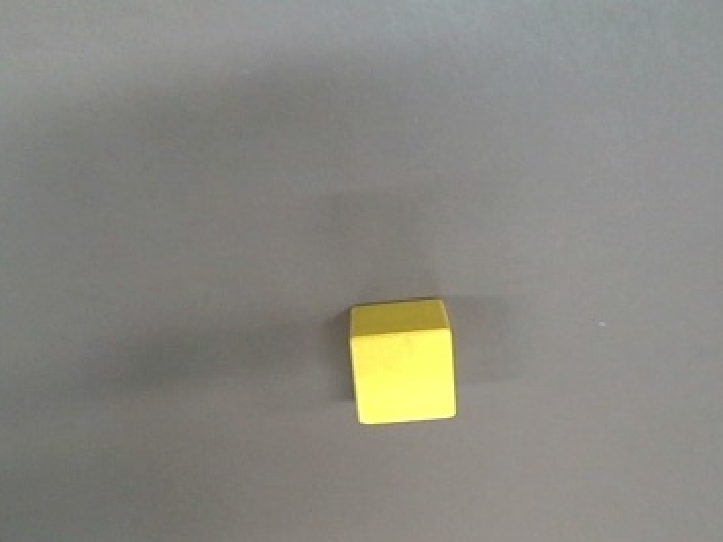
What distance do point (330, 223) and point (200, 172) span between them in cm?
7.1

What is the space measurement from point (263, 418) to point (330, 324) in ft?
0.231

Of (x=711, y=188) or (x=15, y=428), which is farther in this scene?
(x=15, y=428)

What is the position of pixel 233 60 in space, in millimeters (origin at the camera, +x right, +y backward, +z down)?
(-62, -395, -100)

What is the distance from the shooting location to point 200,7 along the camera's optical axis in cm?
38.9

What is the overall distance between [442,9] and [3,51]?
0.696ft

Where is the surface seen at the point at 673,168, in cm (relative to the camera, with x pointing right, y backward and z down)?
(15.9, -40.5, -5.2)

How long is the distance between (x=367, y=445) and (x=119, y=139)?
0.704 feet

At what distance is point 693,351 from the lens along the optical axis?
434mm

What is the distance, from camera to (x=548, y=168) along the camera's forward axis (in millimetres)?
406

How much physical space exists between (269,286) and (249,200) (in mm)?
47

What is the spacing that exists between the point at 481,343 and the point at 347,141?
131 millimetres

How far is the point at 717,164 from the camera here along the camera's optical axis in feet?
1.323

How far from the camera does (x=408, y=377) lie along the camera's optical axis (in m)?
0.393

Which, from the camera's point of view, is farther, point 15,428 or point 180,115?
point 15,428

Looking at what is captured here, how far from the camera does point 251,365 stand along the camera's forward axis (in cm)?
44.2

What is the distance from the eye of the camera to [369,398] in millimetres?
397

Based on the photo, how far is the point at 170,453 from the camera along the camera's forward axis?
0.459m

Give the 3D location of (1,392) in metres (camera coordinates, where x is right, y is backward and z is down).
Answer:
(-0.206, -0.450, 0.070)

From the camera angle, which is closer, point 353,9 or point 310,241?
point 353,9

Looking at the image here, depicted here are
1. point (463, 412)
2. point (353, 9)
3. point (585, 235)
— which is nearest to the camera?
point (353, 9)

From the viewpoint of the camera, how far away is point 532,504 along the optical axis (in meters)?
0.465

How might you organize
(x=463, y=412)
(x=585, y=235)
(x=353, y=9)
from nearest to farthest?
(x=353, y=9) < (x=585, y=235) < (x=463, y=412)
